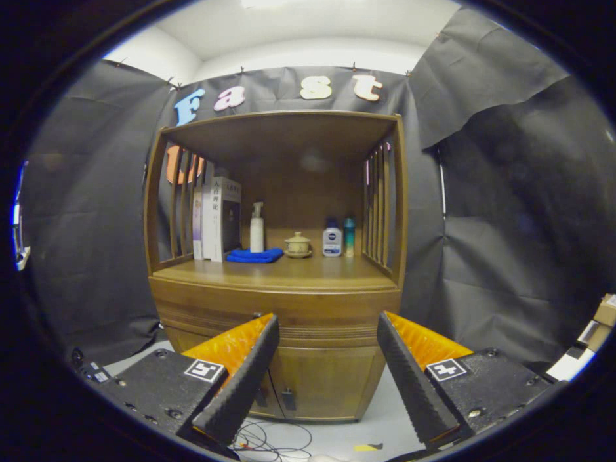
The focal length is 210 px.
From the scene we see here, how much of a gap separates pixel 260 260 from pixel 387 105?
121.4 cm

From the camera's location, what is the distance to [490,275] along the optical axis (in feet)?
1.874

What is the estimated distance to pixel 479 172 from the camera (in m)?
0.649

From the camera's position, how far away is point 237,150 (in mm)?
576

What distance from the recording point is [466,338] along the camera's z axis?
545 millimetres

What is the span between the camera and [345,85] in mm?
1010

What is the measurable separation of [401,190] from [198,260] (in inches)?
22.58

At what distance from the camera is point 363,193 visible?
681 mm

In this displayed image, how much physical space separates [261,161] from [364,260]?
51.6cm

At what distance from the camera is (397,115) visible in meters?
0.348

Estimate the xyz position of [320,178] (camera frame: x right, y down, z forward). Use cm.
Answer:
(4.0, -20.8, 70.7)

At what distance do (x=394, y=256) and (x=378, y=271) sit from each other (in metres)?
0.111

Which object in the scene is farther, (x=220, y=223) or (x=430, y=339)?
(x=220, y=223)

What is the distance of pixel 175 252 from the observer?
0.491 meters

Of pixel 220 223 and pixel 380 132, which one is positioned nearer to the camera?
pixel 380 132

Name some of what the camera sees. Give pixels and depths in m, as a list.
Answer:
- tabletop (278, 273): 0.483 m
- pump bottle (257, 227): 0.682 m
- blue cloth (255, 255): 0.579 m
- small lidded cup (298, 244): 0.641 m
- wooden cabinet (278, 309): 0.369 m

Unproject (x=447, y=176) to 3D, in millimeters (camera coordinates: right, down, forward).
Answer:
(694, -325, 866)

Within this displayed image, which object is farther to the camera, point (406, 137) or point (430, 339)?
point (406, 137)
